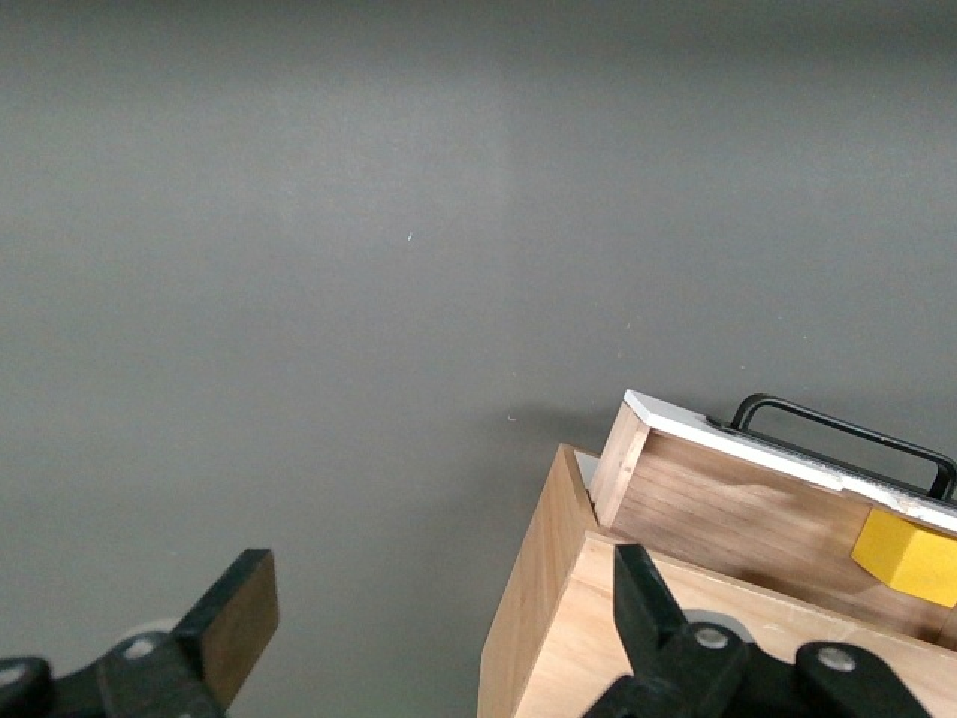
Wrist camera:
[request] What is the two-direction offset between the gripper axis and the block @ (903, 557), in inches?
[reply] right: 12.7 in and down: 4.1 in
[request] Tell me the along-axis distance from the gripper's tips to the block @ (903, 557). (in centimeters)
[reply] about 25.5 cm
